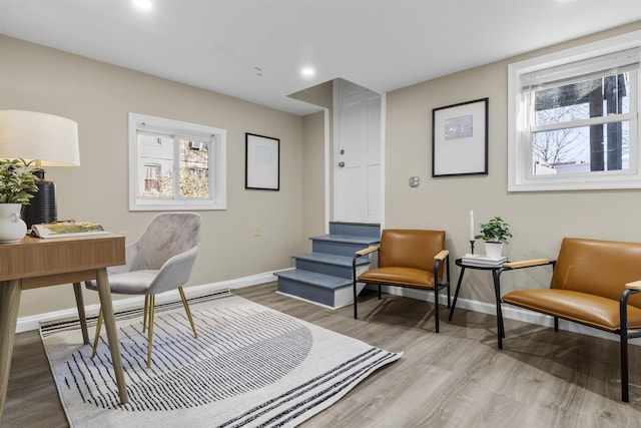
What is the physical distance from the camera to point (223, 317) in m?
2.85

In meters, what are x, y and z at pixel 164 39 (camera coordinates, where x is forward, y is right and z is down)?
(2.51, -1.24, -1.39)

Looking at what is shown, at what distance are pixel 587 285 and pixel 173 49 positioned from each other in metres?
3.65

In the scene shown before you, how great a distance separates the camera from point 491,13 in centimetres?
218

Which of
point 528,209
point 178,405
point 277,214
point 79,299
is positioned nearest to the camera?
point 178,405

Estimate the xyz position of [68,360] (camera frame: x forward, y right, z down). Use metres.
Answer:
(2.02, -1.62, 0.94)

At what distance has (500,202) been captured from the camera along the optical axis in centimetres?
288

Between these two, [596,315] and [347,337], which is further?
[347,337]

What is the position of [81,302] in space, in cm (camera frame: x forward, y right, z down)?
(214, -163, 60)

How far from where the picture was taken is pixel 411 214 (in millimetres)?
3461

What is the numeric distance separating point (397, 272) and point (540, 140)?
5.61 ft

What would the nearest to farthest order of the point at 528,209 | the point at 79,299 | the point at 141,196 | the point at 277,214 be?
the point at 79,299 → the point at 528,209 → the point at 141,196 → the point at 277,214

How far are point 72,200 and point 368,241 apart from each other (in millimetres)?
2891

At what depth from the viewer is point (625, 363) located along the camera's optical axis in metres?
1.60

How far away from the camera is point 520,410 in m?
1.54

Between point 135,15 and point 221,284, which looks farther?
point 221,284

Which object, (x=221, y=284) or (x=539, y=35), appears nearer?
(x=539, y=35)

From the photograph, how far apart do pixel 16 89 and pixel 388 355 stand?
11.3 feet

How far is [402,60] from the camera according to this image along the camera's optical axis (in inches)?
113

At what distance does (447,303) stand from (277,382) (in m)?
2.07

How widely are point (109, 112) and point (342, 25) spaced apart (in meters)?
2.26

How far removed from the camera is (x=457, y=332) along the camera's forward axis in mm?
2512

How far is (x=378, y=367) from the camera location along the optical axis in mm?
1925
